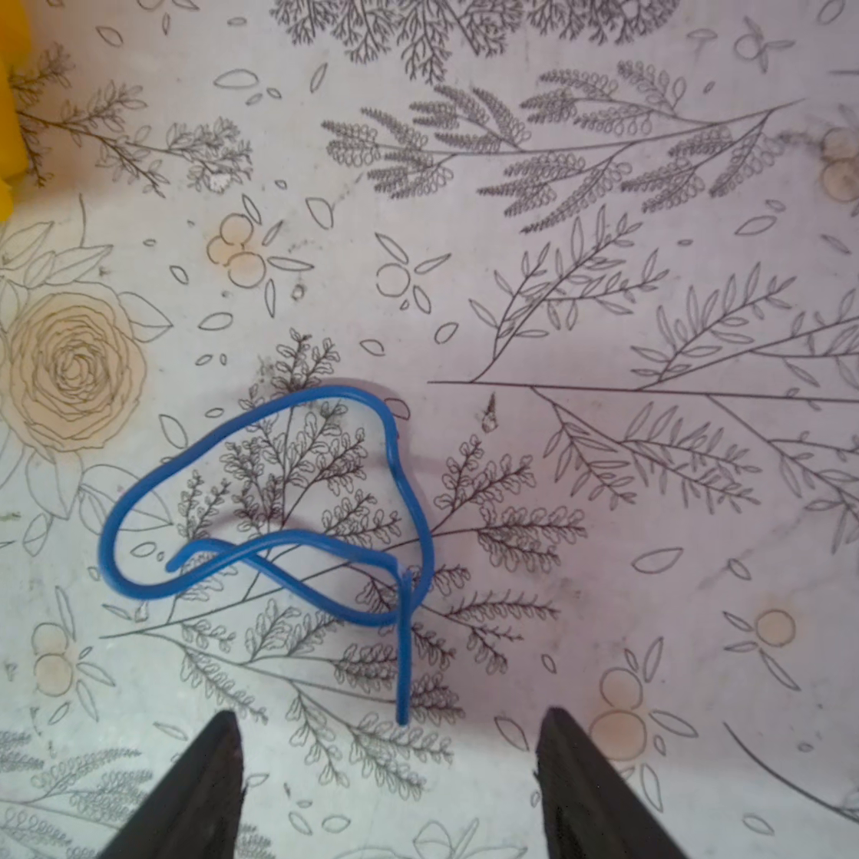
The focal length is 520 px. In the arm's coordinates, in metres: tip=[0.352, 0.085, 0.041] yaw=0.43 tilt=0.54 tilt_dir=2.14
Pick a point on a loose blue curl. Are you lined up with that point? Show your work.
Loose blue curl: pixel (289, 538)
Spot straight below the gripper: (392, 697)
Gap right in the picture ≈ -0.025 m
Gap up in the picture ≈ 0.031 m
Picture right, in the arm's axes = (cos(yaw), sin(yaw)) = (cos(0.43), sin(0.43)) = (0.909, 0.417)
Picture up, in the arm's axes = (-sin(yaw), cos(yaw)) = (-0.417, 0.909)
Move = gap right × picture right + gap up × picture up = -0.025 × (0.909, 0.417) + 0.031 × (-0.417, 0.909) = (-0.036, 0.018) m
New position = tip + move = (0.352, 0.085) + (-0.036, 0.018) = (0.316, 0.103) m
Length of the move = √((-0.036)² + 0.018²) = 0.040 m
Lined up (within 0.02 m)? 0.040 ≥ 0.02, so no
